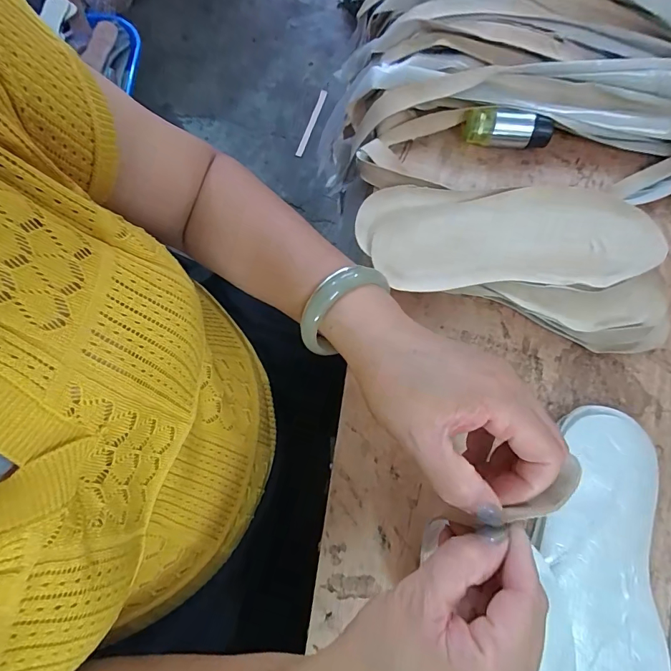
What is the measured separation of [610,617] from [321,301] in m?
0.302

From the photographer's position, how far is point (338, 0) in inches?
56.47

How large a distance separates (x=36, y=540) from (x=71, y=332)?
90 millimetres

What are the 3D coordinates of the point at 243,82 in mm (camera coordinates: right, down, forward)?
(-312, -852, 1354)

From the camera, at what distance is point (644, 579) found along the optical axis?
0.307 m

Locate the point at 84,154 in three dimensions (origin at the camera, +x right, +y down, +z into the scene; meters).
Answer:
(-0.135, -0.097, 0.215)

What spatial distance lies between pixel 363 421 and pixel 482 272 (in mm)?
160

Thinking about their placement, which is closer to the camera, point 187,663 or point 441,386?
point 441,386

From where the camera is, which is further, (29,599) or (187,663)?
(187,663)

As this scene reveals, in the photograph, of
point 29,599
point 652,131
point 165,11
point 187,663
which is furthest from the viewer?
point 165,11

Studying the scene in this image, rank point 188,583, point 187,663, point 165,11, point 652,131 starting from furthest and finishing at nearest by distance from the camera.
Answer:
point 165,11
point 652,131
point 188,583
point 187,663

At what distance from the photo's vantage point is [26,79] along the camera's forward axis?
18.1 cm

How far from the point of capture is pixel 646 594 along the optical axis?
304mm

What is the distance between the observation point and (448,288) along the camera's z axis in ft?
1.106

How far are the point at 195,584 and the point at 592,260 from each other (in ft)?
1.376

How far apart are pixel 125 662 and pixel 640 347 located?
1.509 ft

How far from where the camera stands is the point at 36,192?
179mm

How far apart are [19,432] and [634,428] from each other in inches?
15.98

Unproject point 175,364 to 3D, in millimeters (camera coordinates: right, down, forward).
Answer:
(-94, 17, 239)

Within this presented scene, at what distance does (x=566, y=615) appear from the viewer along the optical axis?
297mm

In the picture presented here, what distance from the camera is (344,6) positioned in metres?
1.399

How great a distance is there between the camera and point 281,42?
4.669ft

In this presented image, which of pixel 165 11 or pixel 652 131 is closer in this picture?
pixel 652 131
